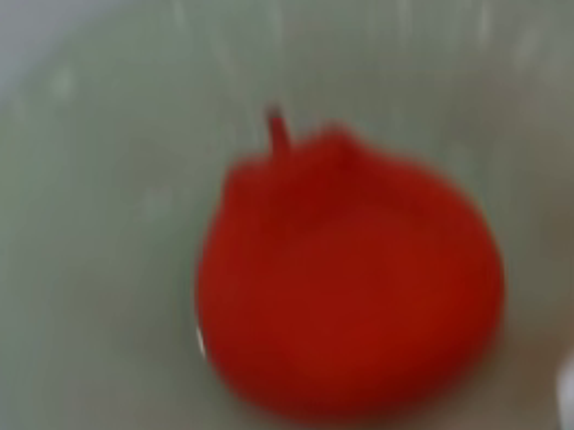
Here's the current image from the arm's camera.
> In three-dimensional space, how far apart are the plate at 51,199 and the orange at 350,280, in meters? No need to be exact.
0.12
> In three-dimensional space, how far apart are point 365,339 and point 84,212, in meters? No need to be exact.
0.12
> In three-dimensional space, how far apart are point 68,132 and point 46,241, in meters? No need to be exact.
0.04
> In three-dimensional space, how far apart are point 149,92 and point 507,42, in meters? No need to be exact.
0.12
